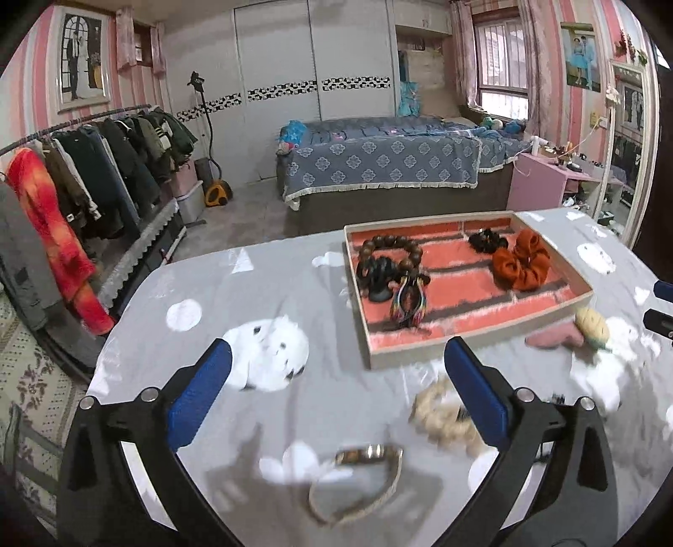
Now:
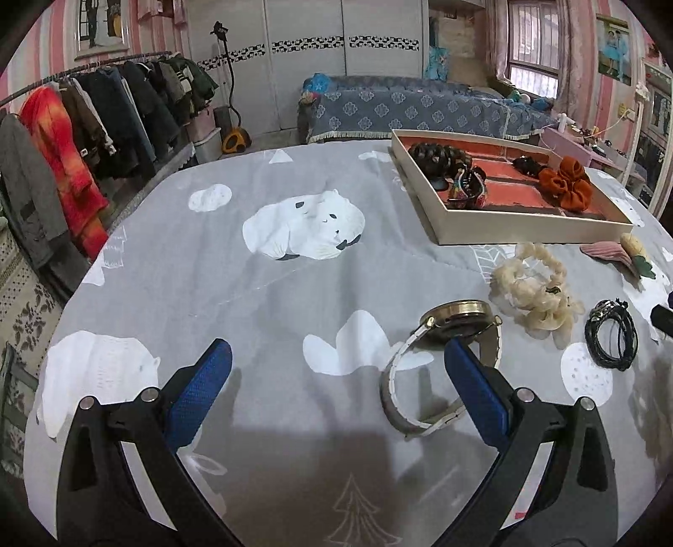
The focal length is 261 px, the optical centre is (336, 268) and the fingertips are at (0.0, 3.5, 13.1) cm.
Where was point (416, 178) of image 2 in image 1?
[356, 297]
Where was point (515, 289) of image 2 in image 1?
[423, 422]
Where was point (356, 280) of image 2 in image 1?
[297, 416]
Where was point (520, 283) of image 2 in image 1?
[429, 416]
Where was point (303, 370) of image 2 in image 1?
[260, 479]
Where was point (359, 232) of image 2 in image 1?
[303, 363]
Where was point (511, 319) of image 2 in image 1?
[425, 438]
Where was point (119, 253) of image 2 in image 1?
[116, 366]
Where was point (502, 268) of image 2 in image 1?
[421, 396]
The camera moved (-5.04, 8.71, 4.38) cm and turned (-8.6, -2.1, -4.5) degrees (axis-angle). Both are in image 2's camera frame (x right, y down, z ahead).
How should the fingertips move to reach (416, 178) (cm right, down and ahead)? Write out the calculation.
Match in image 1: (356, 297)
Lens distortion: too large to triangulate
Depth by eye ~ 25.2 cm
Right of the camera ~ 8.4 cm
Down from the camera ~ -9.4 cm
From the fingertips = (right, down, depth) - fingertips = (8.4, -9.4, 25.2) - (0.0, 3.5, 13.1) = (8.4, -12.9, 12.1) cm
Would the fingertips close on that exact spot? no
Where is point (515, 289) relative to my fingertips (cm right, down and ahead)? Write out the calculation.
Match in image 1: (423, 422)
Lens distortion: too large to triangulate
Depth by eye ~ 14.4 cm
Right of the camera ~ 12.0 cm
Down from the camera ~ 1.4 cm
From the fingertips = (right, down, depth) - fingertips = (12.0, 1.4, 14.4) - (0.0, 3.5, 13.1) = (12.0, -2.1, 1.3) cm
Would the fingertips close on that exact spot? no
